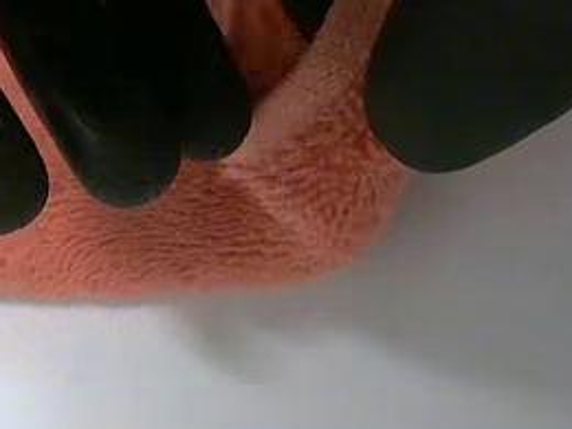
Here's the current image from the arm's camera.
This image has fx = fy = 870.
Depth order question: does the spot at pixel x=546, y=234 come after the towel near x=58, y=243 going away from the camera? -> No.
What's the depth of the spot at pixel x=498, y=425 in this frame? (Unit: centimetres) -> 14.9 centimetres.
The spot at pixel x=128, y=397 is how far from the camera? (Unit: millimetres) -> 183 millimetres.
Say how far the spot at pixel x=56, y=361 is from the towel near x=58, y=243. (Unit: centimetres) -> 2.8 centimetres.
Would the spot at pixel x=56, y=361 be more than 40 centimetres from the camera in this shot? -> No.
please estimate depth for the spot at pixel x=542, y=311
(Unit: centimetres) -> 15.0 centimetres.
